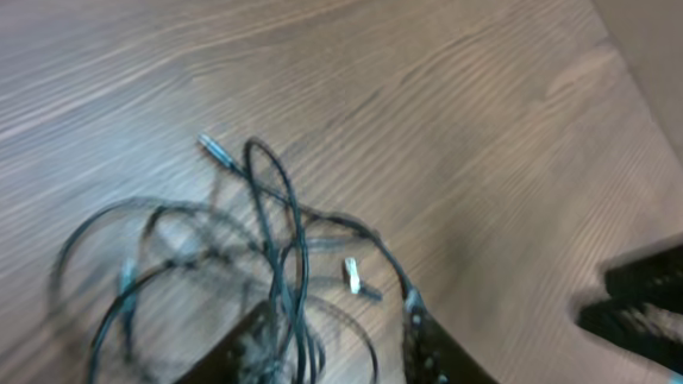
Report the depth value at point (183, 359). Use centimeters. I'd say 26.2 cm.
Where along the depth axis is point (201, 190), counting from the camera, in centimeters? Approximately 28.7 cm.
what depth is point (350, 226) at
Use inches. Close to 13.4 in.
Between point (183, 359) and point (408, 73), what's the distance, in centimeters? Approximately 33.1 cm.
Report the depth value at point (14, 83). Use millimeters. Around 246 mm.
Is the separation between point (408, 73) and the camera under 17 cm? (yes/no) no
